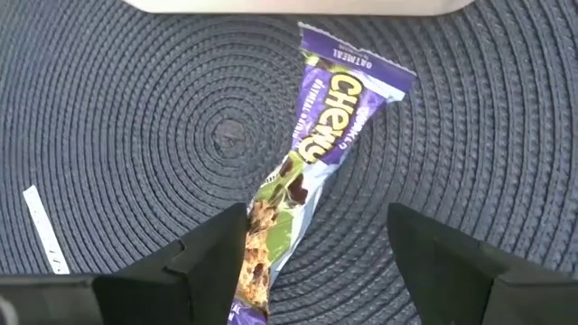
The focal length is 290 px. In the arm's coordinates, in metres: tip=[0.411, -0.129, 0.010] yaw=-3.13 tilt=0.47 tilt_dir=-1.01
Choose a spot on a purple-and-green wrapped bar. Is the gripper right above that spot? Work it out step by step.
Purple-and-green wrapped bar: pixel (311, 154)
Where the gripper would land: (326, 208)
Offset right in the picture ~ -0.003 m
Offset up in the picture ~ 0.022 m
Picture right, in the arm's axes = (cos(yaw), sin(yaw)) = (cos(-3.13), sin(-3.13)) = (-1.000, -0.012)
Picture up, in the arm's axes = (-sin(yaw), cos(yaw)) = (0.012, -1.000)
Move = offset right * picture right + offset up * picture up = -0.003 * (-1.000, -0.012) + 0.022 * (0.012, -1.000) = (0.003, -0.022) m
New position = tip + move = (0.411, -0.129) + (0.003, -0.022) = (0.414, -0.151) m
Length of the move = sqrt(0.003**2 + (-0.022)**2) = 0.022 m
Lined up (within 0.02 m)? 0.022 >= 0.02, so no
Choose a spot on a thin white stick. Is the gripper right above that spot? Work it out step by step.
Thin white stick: pixel (45, 229)
Where the gripper would land: (326, 208)
Offset right in the picture ~ -0.162 m
Offset up in the picture ~ -0.018 m
Picture right, in the arm's axes = (cos(yaw), sin(yaw)) = (cos(-3.13), sin(-3.13)) = (-1.000, -0.012)
Picture up, in the arm's axes = (-sin(yaw), cos(yaw)) = (0.012, -1.000)
Move = offset right * picture right + offset up * picture up = -0.162 * (-1.000, -0.012) + (-0.018) * (0.012, -1.000) = (0.162, 0.020) m
New position = tip + move = (0.411, -0.129) + (0.162, 0.020) = (0.573, -0.109) m
Length of the move = sqrt(0.162**2 + 0.020**2) = 0.163 m
Lined up (within 0.02 m)? 0.163 >= 0.02, so no
